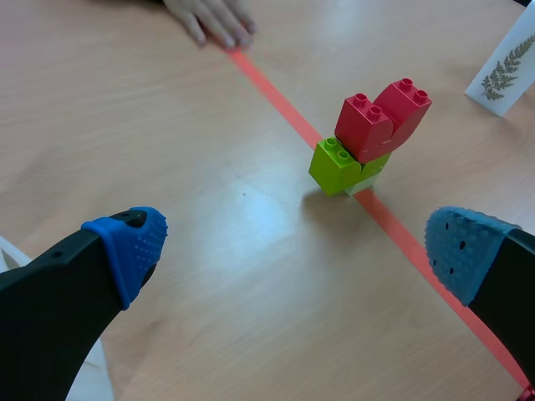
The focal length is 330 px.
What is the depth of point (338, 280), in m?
0.258
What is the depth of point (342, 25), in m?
0.461
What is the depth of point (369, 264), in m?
0.268
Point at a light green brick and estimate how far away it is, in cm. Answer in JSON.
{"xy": [335, 170], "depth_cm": 25.9}
